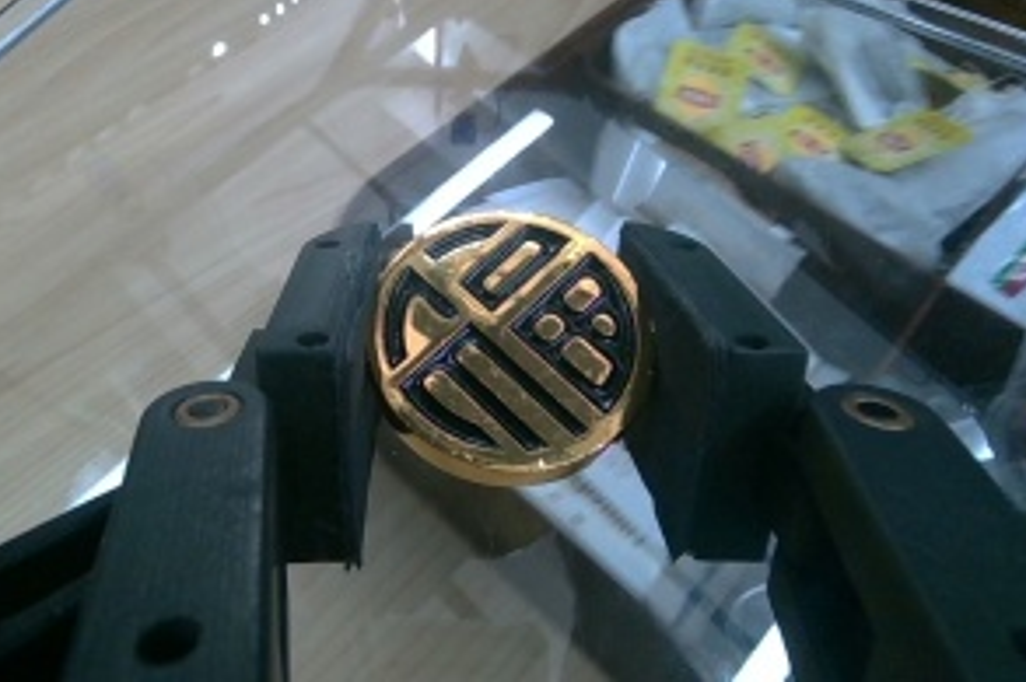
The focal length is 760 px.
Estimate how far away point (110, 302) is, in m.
0.259
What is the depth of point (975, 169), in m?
0.224
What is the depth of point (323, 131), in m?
0.306
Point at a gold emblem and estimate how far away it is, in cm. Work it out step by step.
Location: (505, 337)
Endpoints: (496, 214), (523, 479)
Size in the image = √((523 − 496)² + (479 − 214)²) = 266 px
True size ≈ 3.4 cm
Depth = focal length × true size ÷ size in the image = 760 × 3.4 ÷ 266 = 9.7 cm
